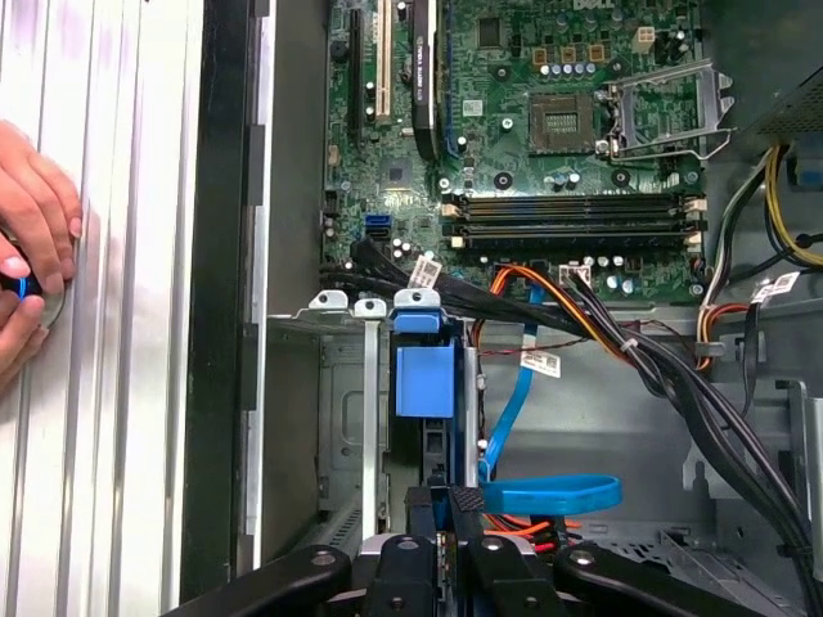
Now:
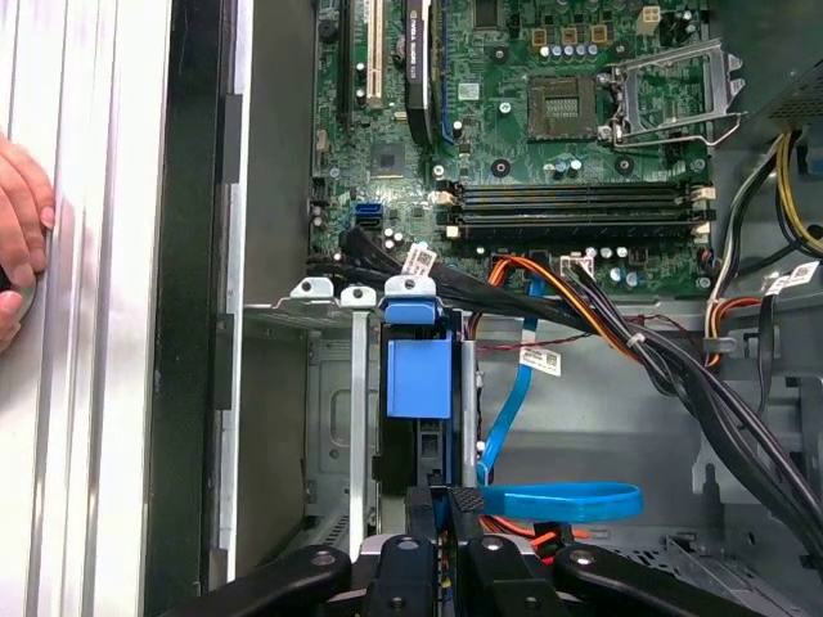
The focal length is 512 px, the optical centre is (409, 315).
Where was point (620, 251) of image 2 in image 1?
[616, 260]
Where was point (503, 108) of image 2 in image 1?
[505, 124]
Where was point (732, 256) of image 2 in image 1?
[723, 264]
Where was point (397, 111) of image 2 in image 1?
[405, 127]
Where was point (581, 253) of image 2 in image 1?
[579, 262]
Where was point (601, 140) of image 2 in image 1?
[598, 154]
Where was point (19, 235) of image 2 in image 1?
[51, 246]
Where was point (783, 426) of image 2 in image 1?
[773, 426]
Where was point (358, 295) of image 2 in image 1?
[369, 306]
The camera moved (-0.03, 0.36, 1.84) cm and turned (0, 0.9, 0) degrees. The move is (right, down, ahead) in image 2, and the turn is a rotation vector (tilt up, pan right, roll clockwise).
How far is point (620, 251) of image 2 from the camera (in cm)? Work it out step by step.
Same point in image 1: (616, 260)
Lens distortion: small
Without the rotation = (616, 260) rotated by (0, -0.9, 0) degrees = (607, 260)
Disparity in x = 607 − 620 = -13 px
Pixels from centre = 607 − 409 = 198 px
Depth = (focal length × move right − pixels from centre × move ahead) / disparity = (512 × (-0.03) − 198 × 1.84) / (-13) = (-15.36 − 364.32) / (-13) = -379.68 / (-13) = 29.2 cm
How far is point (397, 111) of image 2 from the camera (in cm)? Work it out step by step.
Same point in image 1: (405, 127)
Lens distortion: small
Without the rotation = (405, 127) rotated by (0, -0.9, 0) degrees = (397, 127)
Disparity in y = 127 − 111 = 16 px
Pixels from centre = 127 − 315 = -188 px
Depth = (focal length × move down − pixels from centre × move ahead) / disparity = (512 × 0.36 − (-188) × 1.84) / 16 = (184.32 − (-345.92)) / 16 = 530.24 / 16 = 33.1 cm
